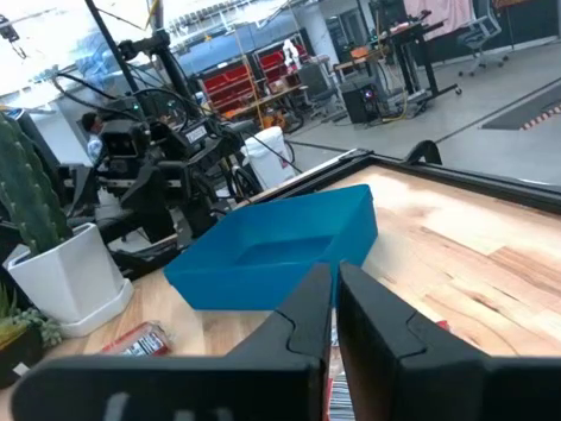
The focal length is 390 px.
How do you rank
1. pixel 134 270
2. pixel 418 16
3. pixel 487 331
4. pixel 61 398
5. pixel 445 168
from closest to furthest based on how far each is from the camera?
pixel 61 398 → pixel 487 331 → pixel 445 168 → pixel 134 270 → pixel 418 16

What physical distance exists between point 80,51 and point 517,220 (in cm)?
467.4

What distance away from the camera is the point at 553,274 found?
0.32 m

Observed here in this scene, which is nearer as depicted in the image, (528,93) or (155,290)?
(155,290)

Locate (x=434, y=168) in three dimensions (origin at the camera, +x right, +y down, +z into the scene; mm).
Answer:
(257, -70, 629)

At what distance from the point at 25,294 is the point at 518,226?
700 millimetres

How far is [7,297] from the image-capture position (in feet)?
1.98

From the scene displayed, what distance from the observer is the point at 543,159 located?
245.9 centimetres

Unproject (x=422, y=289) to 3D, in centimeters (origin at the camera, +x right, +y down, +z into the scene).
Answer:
(14.2, 7.9, 37.6)

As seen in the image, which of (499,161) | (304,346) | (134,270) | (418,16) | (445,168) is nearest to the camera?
(304,346)

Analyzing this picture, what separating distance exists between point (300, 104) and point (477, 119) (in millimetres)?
2128

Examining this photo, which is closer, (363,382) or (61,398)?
(61,398)

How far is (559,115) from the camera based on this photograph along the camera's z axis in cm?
299.6

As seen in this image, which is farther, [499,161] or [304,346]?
[499,161]

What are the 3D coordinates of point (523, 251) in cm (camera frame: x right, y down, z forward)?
(24.1, 4.1, 36.8)

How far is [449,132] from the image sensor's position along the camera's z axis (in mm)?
3428

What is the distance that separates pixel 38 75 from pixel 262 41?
2.39m

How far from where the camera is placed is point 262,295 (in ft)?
1.41

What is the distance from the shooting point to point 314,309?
0.07m

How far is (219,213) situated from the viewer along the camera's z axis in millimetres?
757

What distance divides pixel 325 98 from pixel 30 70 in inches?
126.23

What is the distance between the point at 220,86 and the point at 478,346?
4551mm

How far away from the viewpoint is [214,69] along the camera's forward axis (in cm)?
441.6
